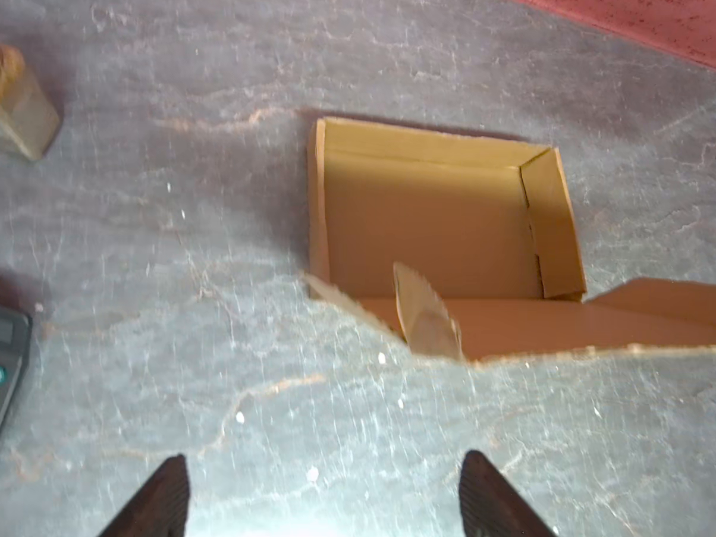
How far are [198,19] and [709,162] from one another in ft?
2.451

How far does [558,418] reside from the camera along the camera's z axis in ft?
1.516

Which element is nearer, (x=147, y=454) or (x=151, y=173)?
(x=147, y=454)

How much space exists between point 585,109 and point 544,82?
0.230 feet

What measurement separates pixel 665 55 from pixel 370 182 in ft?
1.880

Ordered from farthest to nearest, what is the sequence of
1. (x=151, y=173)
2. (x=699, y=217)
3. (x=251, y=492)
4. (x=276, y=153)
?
1. (x=699, y=217)
2. (x=276, y=153)
3. (x=151, y=173)
4. (x=251, y=492)

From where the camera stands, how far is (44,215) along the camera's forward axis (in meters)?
0.329

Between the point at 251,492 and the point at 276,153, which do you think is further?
the point at 276,153

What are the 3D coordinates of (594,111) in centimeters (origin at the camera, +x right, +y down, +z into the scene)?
(33.1, -21.0, 59.1)

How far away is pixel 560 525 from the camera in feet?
1.428

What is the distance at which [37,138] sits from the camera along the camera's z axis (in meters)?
0.320

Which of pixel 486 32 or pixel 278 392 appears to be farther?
pixel 486 32

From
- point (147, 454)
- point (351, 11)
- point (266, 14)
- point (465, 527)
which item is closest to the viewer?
point (465, 527)

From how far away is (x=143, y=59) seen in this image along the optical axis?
388 mm

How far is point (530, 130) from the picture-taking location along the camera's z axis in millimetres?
544

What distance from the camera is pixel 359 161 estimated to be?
0.446m

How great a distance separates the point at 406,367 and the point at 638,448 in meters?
0.289

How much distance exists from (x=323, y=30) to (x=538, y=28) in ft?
1.091

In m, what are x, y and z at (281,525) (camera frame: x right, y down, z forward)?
(-0.067, 0.202, 0.347)

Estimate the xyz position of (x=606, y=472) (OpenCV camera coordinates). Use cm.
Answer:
(26.3, 20.2, 46.7)

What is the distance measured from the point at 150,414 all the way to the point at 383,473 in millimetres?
213

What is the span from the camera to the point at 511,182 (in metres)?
0.510

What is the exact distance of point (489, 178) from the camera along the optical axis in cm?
50.1
